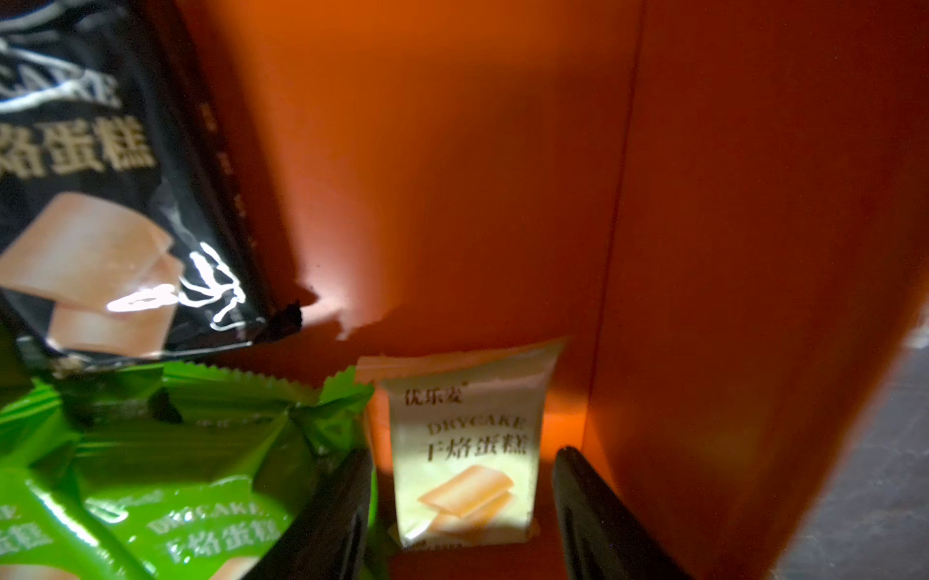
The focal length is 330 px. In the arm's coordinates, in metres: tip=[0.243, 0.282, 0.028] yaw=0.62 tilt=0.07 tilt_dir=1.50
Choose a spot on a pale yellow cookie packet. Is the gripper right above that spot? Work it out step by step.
Pale yellow cookie packet: at (465, 431)
Spot straight below the gripper: (460, 466)
Error right in the picture ≈ 0.002 m
Error up in the picture ≈ 0.012 m
Picture right, in the arm's axes = (cos(yaw), sin(yaw)) = (cos(0.62), sin(0.62)) = (0.814, 0.581)
Picture up, in the arm's axes = (-sin(yaw), cos(yaw)) = (-0.581, 0.814)
Move = error right × picture right + error up × picture up = 0.002 × (0.814, 0.581) + 0.012 × (-0.581, 0.814) = (-0.005, 0.011) m
Goal = tip + move = (0.243, 0.282) + (-0.005, 0.011) = (0.238, 0.293) m
Distance to move = √((-0.005)² + 0.011²) = 0.012 m
Lined up (within 0.02 m)? 0.012 < 0.02, so yes
